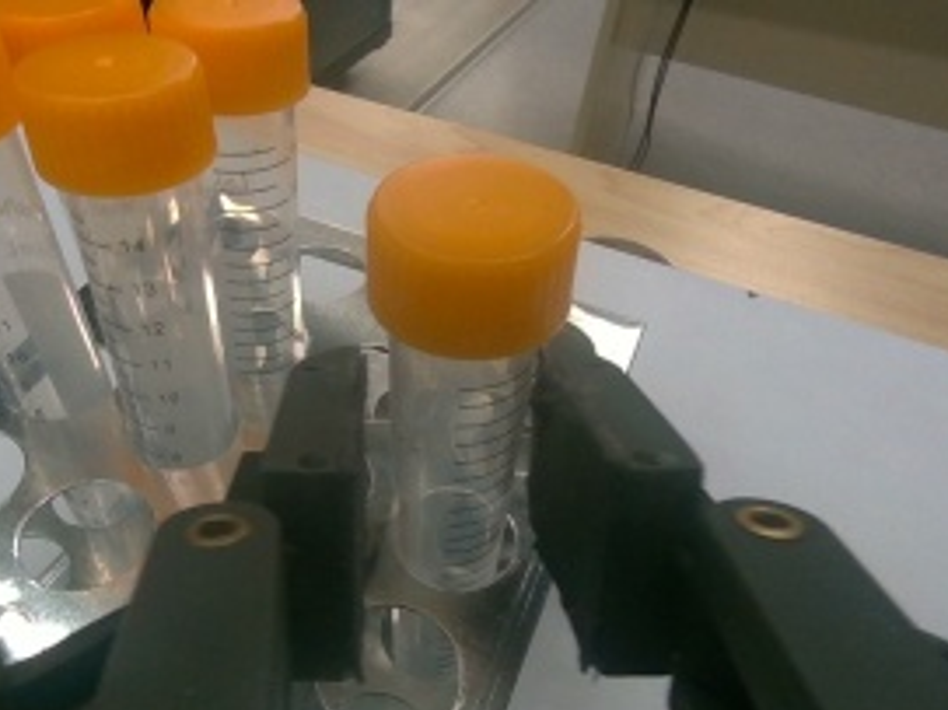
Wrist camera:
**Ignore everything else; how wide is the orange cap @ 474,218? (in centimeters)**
1.8

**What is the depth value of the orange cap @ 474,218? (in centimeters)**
6.6

